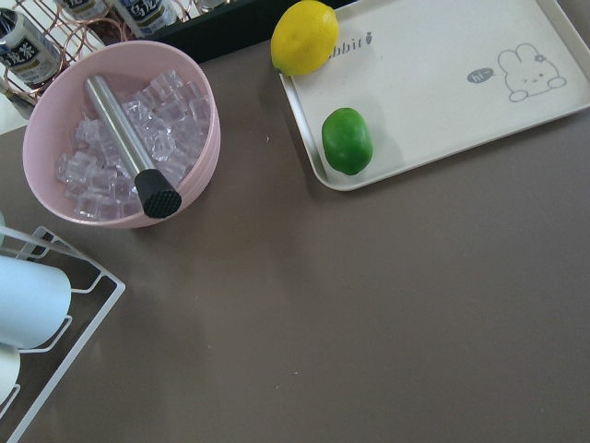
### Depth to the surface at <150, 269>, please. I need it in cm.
Around 46.1 centimeters.

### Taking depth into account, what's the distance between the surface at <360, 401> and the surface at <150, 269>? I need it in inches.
Estimated: 10.0 inches.

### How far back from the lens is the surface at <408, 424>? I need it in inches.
I'd estimate 14.8 inches.

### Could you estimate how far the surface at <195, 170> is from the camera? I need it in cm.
38.0 centimeters.

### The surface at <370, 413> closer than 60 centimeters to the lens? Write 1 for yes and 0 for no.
1

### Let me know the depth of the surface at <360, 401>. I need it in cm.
I'd say 38.8 centimeters.

